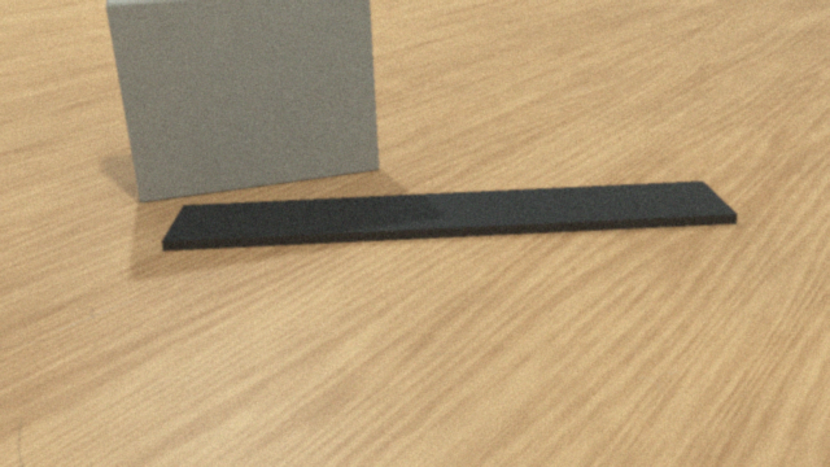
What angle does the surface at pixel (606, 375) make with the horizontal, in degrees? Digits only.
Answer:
0
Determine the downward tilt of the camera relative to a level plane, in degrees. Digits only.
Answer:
23
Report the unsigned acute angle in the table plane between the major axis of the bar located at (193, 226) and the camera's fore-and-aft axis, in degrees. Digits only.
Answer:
89
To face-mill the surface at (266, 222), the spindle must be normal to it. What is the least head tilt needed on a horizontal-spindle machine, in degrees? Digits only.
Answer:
90
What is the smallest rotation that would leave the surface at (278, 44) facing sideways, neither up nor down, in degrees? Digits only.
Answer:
0
